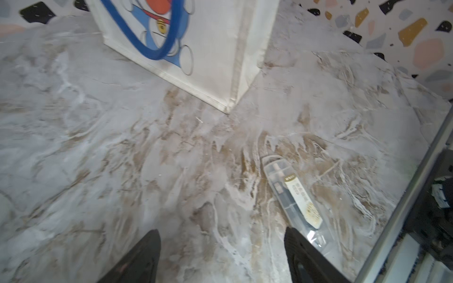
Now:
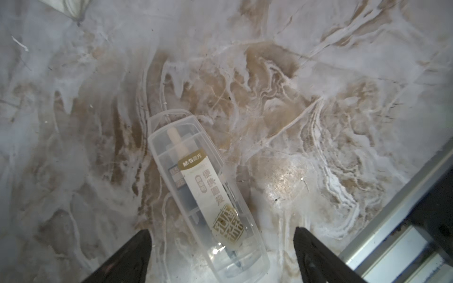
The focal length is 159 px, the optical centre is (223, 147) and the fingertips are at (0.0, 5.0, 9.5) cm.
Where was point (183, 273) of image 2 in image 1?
[281, 252]
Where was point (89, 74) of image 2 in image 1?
[230, 135]
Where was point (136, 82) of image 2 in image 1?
[252, 142]
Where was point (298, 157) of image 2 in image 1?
[336, 187]
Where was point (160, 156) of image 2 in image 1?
[269, 176]
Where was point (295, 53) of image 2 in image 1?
[324, 139]
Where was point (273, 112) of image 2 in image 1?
[320, 163]
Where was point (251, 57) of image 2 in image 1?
[305, 138]
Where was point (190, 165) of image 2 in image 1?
[289, 180]
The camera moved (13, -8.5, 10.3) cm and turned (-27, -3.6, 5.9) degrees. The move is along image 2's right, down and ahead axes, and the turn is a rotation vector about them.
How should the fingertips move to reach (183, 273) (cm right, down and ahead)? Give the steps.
Match in image 1: (281, 252)
Lens distortion: small
Corrected for the turn = (281, 252) rotated by (27, 3.6, -5.9) degrees = (288, 161)
Parallax in y = 161 − 273 = -112 px
Pixels from centre = 161 − 147 = 14 px
Depth = (focal length × move down − pixels from centre × move ahead) ÷ parallax = (159 × (-8.5) − 14 × 10.3) ÷ (-112) = (-1351.5 − 144.2) ÷ (-112) = -1495.7 ÷ (-112) = 13.4 cm
Right of the camera ≈ -3.4 cm
Down from the camera ≈ 9.9 cm
Offset = (right, down, depth) − fingertips = (-3.4, 9.9, 13.4) − (0.0, 5.0, 9.5) = (-3.4, 4.9, 3.9) cm
Between the fingers? no
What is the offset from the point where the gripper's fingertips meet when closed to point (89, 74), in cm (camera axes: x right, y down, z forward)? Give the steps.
Match in image 1: (230, 135)
Lens distortion: small
Corrected for the turn = (230, 135) rotated by (27, 3.6, -5.9) degrees = (236, 49)
Parallax in x = 236 − 89 = 147 px
Pixels from centre = 236 − 223 = 13 px
Depth = (focal length × move right − pixels from centre × move ahead) ÷ parallax = (159 × 13 − 13 × 10.3) ÷ 147 = (2067 − 133.9) ÷ 147 = 1933.1 ÷ 147 = 13.2 cm
Right of the camera ≈ -11.1 cm
Down from the camera ≈ -5.7 cm
Offset = (right, down, depth) − fingertips = (-11.1, -5.7, 13.2) − (0.0, 5.0, 9.5) = (-11.1, -10.7, 3.7) cm
Between the fingers? no
